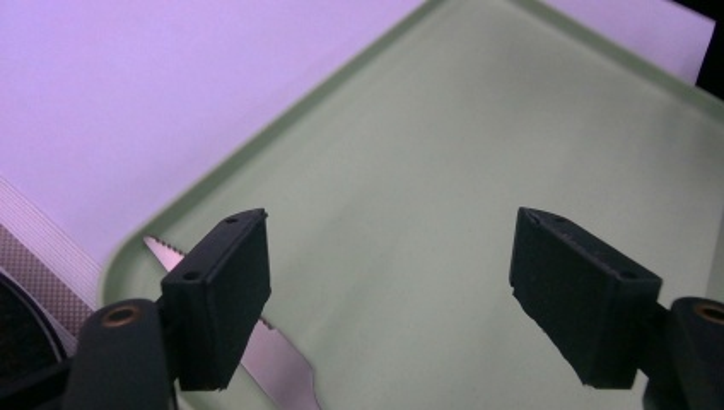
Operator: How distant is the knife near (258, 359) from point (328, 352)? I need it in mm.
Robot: Best guess: 32 millimetres.
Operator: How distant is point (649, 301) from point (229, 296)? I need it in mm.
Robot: Best guess: 79 millimetres.
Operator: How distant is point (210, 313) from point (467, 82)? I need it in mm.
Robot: Best guess: 262 millimetres.
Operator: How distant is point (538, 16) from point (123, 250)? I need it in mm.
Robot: Best guess: 359 millimetres.
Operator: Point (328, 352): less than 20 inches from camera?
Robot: yes
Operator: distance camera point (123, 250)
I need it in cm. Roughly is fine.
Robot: It's about 17 centimetres away.
